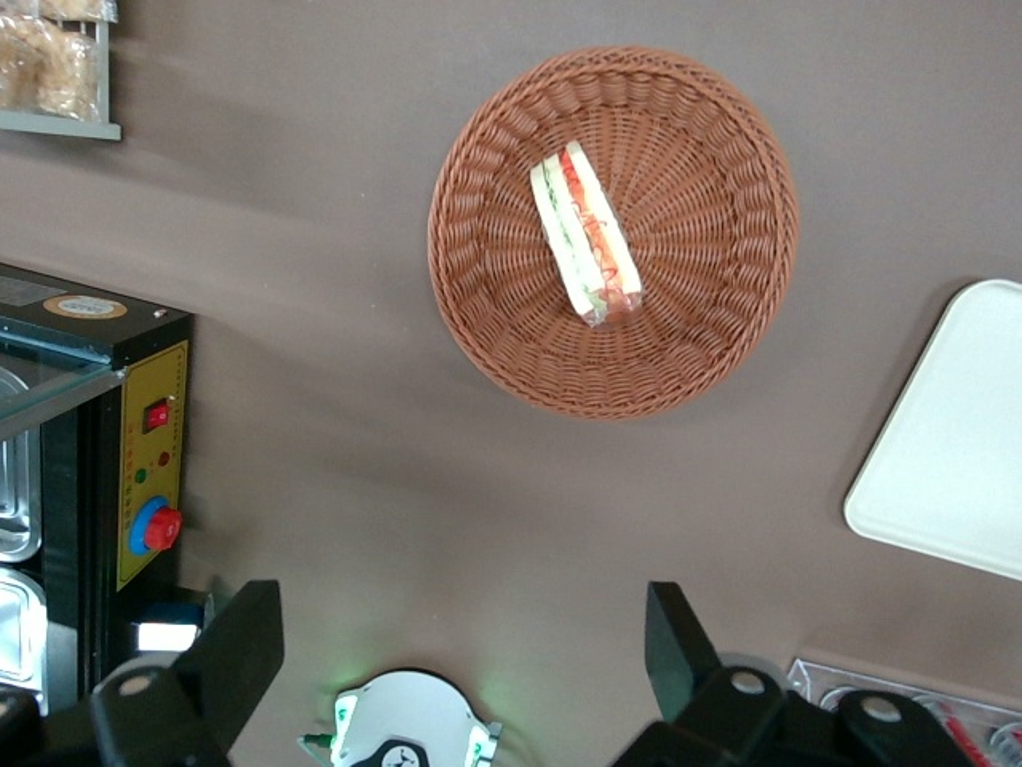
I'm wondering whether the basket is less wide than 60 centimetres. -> yes
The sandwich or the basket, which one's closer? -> the sandwich
